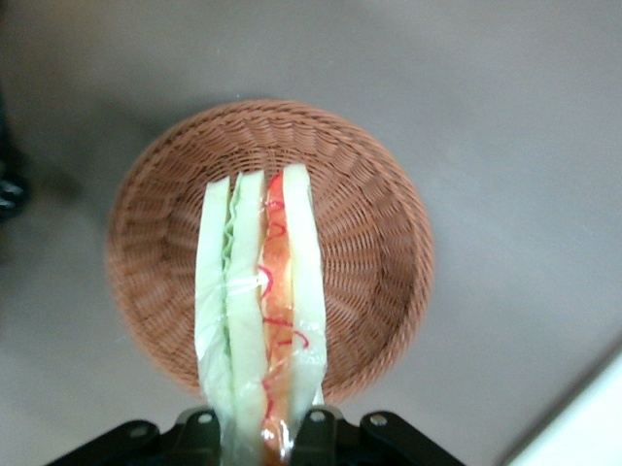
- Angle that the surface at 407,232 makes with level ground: 64 deg
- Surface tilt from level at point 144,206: 57 deg
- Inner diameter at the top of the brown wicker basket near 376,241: 10.6 inches
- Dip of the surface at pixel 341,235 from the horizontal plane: 8 deg
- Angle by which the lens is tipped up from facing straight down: 13 deg
